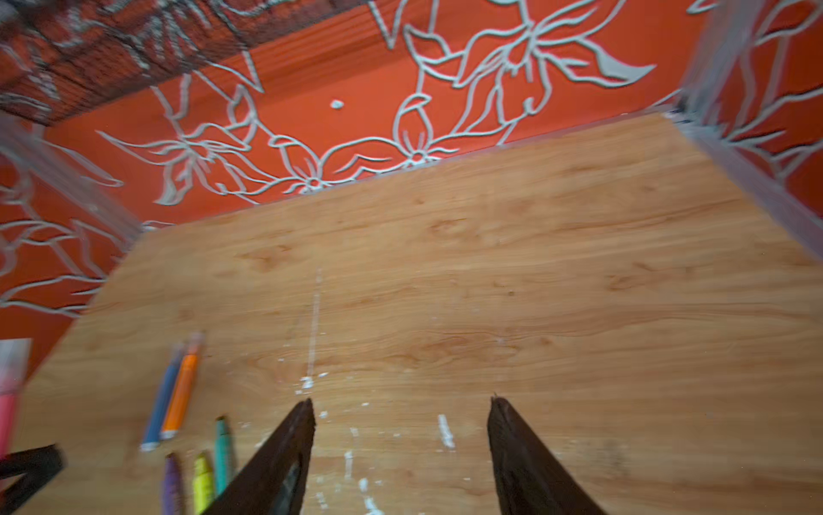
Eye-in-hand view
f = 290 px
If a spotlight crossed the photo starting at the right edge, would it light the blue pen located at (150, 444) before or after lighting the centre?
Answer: after
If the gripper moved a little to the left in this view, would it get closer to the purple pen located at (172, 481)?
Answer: yes
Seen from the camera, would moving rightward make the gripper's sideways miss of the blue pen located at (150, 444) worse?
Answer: yes
